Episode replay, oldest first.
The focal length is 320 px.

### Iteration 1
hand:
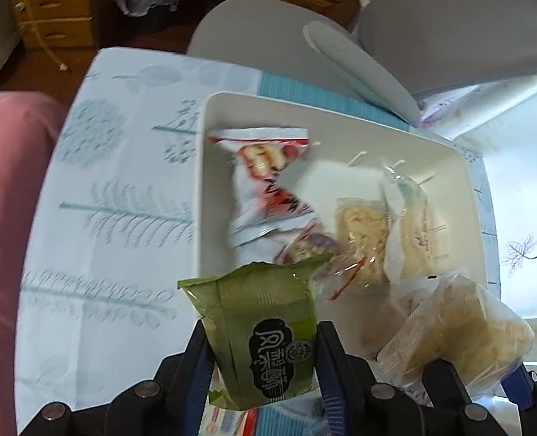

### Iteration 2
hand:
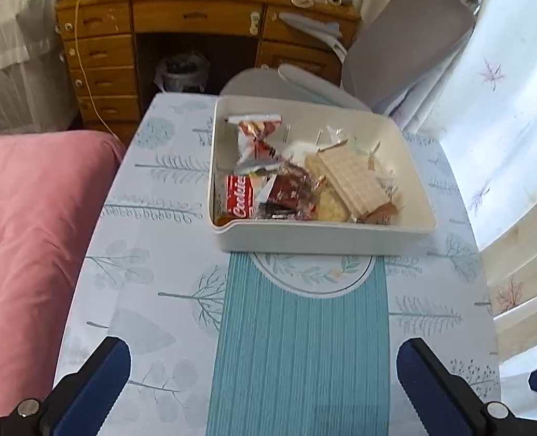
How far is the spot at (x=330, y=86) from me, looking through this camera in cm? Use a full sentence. The picture puts the spot at (x=330, y=86) at a depth of 63.8 cm.
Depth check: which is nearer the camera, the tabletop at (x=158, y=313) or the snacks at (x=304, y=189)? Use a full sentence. Of the snacks at (x=304, y=189) and the tabletop at (x=158, y=313), the one nearer the lens is the tabletop.
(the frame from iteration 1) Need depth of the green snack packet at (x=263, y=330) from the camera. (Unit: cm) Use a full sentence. Looking through the camera, the green snack packet at (x=263, y=330) is about 9.9 cm away.
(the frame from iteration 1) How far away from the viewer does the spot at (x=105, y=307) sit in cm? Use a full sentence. The distance between the lens and the spot at (x=105, y=307) is 25.7 cm.
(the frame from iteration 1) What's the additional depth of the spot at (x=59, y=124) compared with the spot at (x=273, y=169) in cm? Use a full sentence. The range offset of the spot at (x=59, y=124) beyond the spot at (x=273, y=169) is 21.2 cm.
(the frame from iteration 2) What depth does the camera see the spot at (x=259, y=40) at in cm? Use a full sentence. The picture puts the spot at (x=259, y=40) at a depth of 109.7 cm.
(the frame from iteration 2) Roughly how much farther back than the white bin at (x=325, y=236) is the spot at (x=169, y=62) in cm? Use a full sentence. With the white bin at (x=325, y=236) set to zero depth, the spot at (x=169, y=62) sits at 107.1 cm.
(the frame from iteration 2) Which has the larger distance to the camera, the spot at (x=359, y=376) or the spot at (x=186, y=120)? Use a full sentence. From the camera's viewpoint, the farther of the spot at (x=359, y=376) and the spot at (x=186, y=120) is the spot at (x=186, y=120).
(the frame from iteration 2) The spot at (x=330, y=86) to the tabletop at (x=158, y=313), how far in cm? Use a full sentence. The tabletop at (x=158, y=313) lies at a distance from the spot at (x=330, y=86) of about 55.5 cm.
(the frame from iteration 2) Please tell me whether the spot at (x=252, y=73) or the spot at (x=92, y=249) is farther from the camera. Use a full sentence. Given the spot at (x=252, y=73) and the spot at (x=92, y=249), the farther one from the lens is the spot at (x=252, y=73).
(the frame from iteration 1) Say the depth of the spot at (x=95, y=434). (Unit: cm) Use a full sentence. The camera sees the spot at (x=95, y=434) at a depth of 5.8 cm.
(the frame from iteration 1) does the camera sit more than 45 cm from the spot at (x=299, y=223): Nope.
